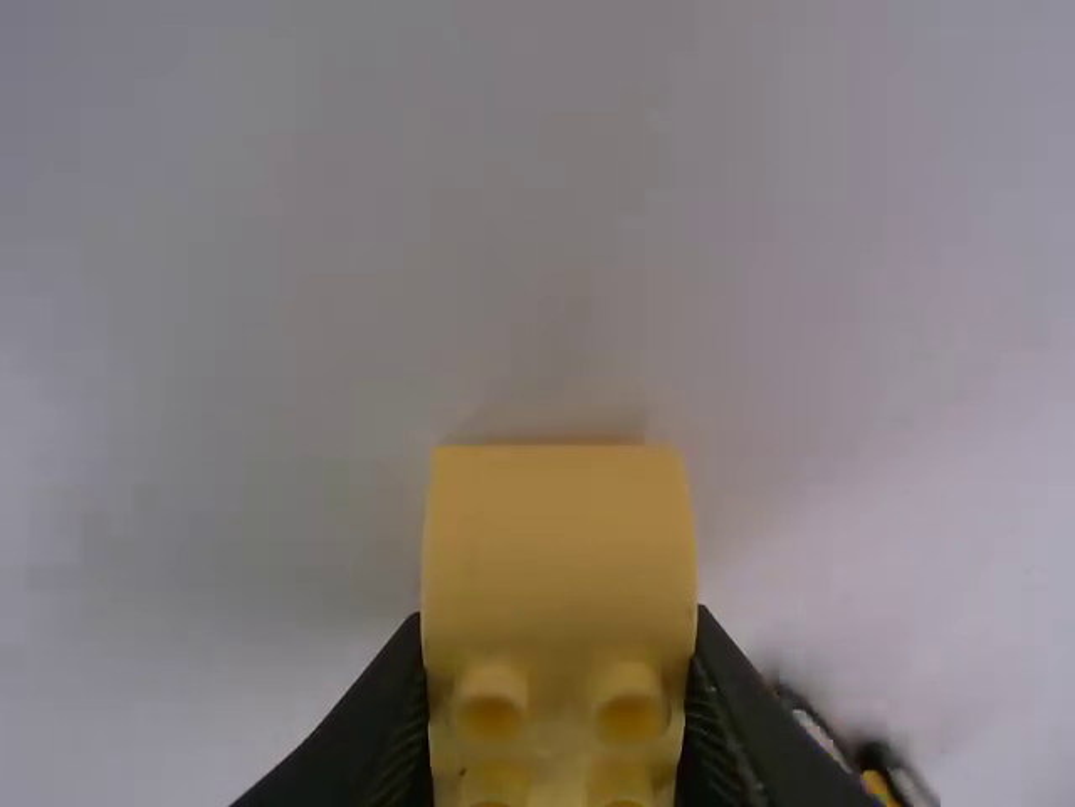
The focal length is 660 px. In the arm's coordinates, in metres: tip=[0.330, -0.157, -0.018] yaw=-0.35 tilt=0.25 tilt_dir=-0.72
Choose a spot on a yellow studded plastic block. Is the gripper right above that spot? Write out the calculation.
Yellow studded plastic block: at (558, 545)
Where the gripper would land: (555, 647)
Offset right in the image: about -0.001 m
Offset up in the image: about 0.025 m
Image right, in the arm's axes = (cos(yaw), sin(yaw)) = (cos(-0.35), sin(-0.35)) = (0.939, -0.343)
Image up, in the arm's axes = (-sin(yaw), cos(yaw)) = (0.343, 0.939)
Move = offset right * image right + offset up * image up = -0.001 * (0.939, -0.343) + 0.025 * (0.343, 0.939) = (0.008, 0.024) m
New position = tip + move = (0.330, -0.157) + (0.008, 0.024) = (0.338, -0.133) m
Distance to move = sqrt(0.008^2 + 0.024^2) = 0.025 m
Lined up (within 0.02 m)? 0.025 >= 0.02, so no
